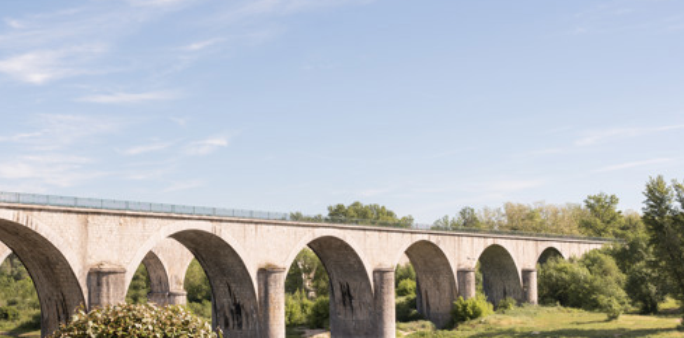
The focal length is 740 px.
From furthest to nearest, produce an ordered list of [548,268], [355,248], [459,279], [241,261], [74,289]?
[548,268], [459,279], [355,248], [241,261], [74,289]

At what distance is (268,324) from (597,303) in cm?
2631

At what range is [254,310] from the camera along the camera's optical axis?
1256 inches

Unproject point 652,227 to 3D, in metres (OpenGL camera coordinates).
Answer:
(15.33, -2.98, -38.59)

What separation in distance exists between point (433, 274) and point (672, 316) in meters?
14.2

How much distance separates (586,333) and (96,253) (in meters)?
25.1

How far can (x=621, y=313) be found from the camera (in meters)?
46.1

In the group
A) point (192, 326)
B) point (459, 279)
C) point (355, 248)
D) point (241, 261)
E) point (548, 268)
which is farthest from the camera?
point (548, 268)

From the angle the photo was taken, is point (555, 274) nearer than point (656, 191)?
No

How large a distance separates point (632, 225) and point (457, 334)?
39.8 metres

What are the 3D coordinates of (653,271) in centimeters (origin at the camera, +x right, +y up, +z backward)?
(1689, -563, -4219)

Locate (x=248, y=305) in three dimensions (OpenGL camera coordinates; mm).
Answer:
(-4075, -5943, -32052)

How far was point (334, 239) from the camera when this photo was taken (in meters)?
37.6

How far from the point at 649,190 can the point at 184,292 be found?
82.4ft

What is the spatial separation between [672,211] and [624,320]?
7907mm

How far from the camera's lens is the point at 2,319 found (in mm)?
46855

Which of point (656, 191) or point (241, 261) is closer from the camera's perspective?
point (241, 261)

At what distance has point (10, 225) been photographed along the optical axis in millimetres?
23556

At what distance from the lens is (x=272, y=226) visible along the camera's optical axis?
109 feet

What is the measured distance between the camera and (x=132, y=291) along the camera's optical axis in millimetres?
49225

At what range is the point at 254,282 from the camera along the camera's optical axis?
3160 centimetres

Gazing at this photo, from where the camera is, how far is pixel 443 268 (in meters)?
45.8

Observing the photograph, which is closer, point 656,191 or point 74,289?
point 74,289
